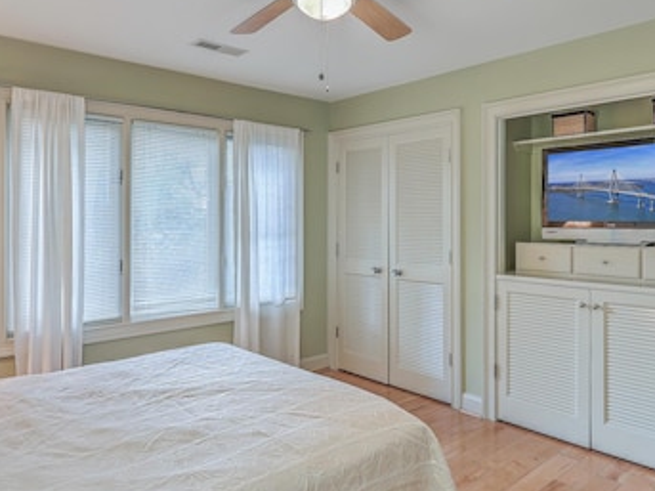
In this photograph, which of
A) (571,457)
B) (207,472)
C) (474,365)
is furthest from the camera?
(474,365)

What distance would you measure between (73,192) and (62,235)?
0.29 metres

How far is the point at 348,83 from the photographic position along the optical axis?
4069mm

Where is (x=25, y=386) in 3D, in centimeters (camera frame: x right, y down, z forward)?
(-131, 61, 226)

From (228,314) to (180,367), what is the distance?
1495 mm

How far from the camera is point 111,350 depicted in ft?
11.5

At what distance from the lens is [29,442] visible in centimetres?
175

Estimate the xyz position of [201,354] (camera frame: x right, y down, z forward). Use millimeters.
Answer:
(-678, 579, 2784)

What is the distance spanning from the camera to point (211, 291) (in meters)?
4.03

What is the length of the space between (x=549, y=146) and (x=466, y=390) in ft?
6.09

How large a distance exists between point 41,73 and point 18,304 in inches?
56.1

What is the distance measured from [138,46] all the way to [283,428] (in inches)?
101

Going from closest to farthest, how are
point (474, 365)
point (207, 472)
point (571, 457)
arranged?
point (207, 472), point (571, 457), point (474, 365)

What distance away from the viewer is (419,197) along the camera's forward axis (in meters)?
3.99

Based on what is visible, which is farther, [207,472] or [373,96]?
[373,96]

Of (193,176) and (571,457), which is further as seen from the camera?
(193,176)

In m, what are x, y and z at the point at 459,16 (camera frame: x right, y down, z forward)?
(0.71, -1.24, 2.71)

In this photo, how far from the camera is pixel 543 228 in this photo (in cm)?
361

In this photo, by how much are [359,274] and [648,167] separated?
2.30 metres

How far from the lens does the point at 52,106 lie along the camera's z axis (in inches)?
123

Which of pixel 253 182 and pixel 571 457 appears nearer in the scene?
pixel 571 457

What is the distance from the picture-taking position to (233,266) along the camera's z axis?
13.3 ft

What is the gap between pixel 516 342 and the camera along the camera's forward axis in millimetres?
3479
